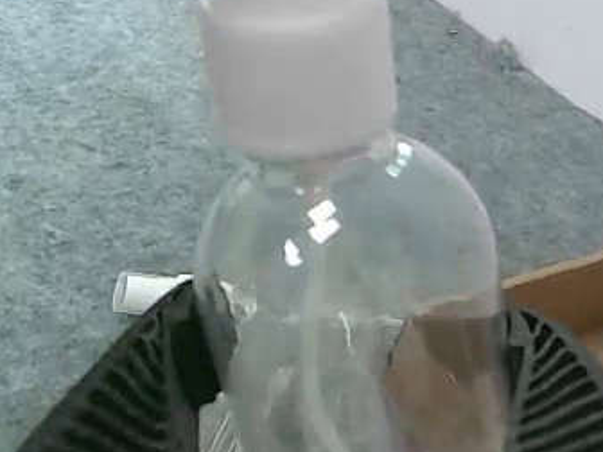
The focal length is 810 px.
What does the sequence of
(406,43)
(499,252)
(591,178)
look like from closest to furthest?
(499,252), (591,178), (406,43)

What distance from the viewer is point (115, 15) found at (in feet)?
1.831

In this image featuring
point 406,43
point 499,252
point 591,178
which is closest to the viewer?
point 499,252

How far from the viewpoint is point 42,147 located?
440mm

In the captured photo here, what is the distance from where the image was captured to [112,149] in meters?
0.449

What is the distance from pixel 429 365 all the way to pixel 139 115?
0.390 meters

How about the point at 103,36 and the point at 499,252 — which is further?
the point at 103,36

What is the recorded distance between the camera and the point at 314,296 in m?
0.108

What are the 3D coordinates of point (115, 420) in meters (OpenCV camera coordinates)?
(-0.021, 0.022, 0.098)

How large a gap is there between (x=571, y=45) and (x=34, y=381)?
1.440 ft

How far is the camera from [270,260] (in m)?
0.109

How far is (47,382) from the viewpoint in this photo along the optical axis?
33.5cm

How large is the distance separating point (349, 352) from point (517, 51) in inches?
22.28

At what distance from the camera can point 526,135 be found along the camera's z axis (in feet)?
1.795

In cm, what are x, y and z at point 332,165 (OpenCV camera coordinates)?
(0.4, -0.8, 10.3)

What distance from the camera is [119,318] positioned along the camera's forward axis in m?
0.364

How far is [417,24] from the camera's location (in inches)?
25.36

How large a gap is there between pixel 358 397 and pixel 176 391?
24 millimetres

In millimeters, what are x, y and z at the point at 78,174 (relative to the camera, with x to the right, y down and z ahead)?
(-113, -27, 429)

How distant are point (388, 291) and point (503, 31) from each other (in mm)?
575

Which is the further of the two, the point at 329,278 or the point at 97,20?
the point at 97,20

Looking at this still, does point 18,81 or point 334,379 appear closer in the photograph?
point 334,379

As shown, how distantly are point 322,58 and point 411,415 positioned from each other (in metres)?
0.052
